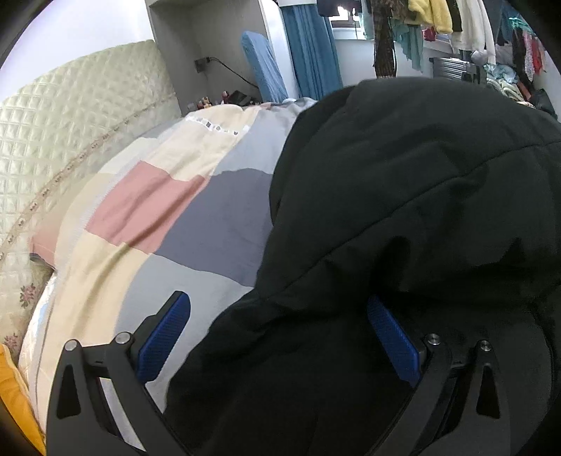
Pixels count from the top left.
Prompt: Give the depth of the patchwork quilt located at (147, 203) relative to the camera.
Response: From where the picture was taken, the patchwork quilt located at (147, 203) is about 320 millimeters away.

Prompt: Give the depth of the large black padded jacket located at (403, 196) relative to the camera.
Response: From where the picture was taken, the large black padded jacket located at (403, 196) is about 75 millimeters away.

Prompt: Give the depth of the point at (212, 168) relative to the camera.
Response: From where the picture was taken, the point at (212, 168) is about 382 millimeters away.

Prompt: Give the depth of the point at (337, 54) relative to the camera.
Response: From where the picture was taken, the point at (337, 54) is about 1406 millimeters away.

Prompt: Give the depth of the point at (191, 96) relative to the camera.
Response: From where the picture was taken, the point at (191, 96) is about 935 millimeters away.

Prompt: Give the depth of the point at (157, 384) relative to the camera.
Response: From where the picture was taken, the point at (157, 384) is about 119 millimeters away.

